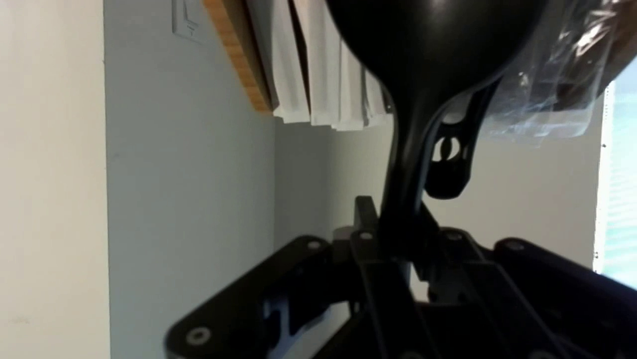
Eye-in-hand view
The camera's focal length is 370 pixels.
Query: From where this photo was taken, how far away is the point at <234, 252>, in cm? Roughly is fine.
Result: 80 centimeters
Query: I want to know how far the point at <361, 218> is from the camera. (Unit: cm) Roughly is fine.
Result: 15 centimeters
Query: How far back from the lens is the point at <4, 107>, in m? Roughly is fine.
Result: 0.55 meters
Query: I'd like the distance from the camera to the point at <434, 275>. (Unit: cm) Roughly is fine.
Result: 13 centimeters
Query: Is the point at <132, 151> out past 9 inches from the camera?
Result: yes
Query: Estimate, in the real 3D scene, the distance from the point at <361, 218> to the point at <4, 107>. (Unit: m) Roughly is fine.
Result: 0.64 meters
